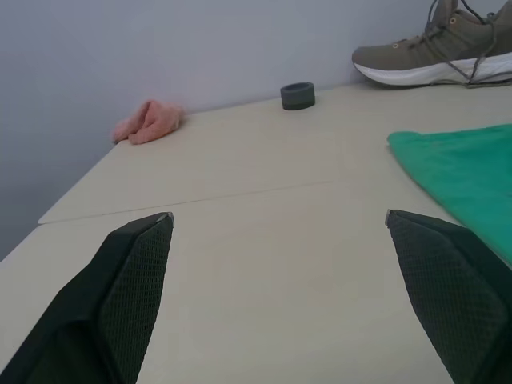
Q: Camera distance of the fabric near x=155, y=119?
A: Estimated at 591 millimeters.
